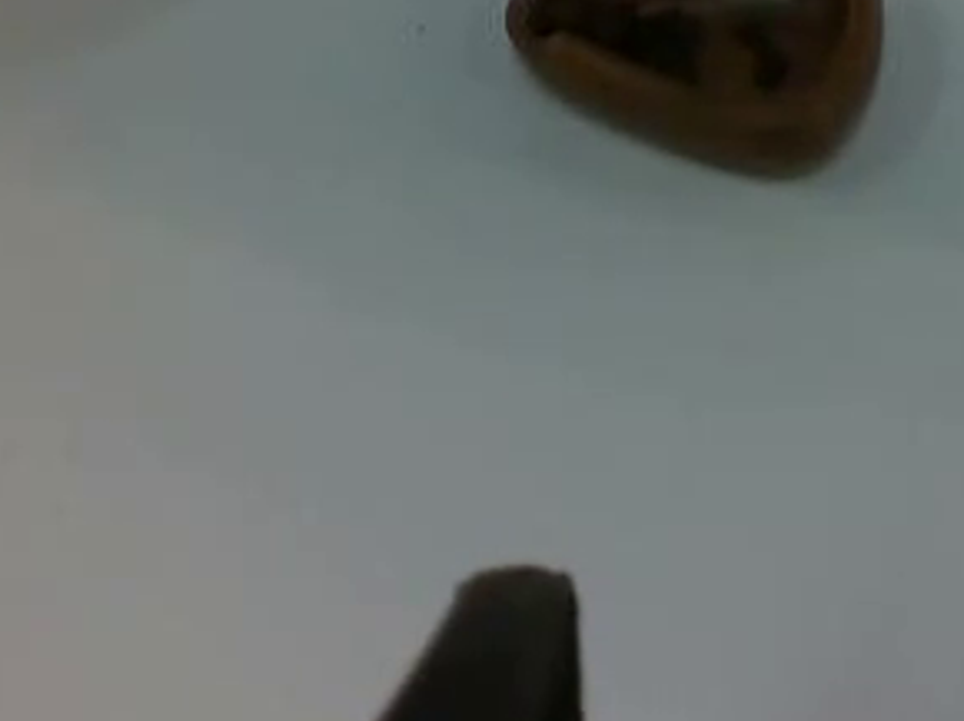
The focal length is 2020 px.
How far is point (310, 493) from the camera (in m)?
0.442
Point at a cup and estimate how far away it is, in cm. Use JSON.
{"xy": [699, 38], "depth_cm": 51.0}
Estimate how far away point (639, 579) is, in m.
0.425
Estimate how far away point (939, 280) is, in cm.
47.2
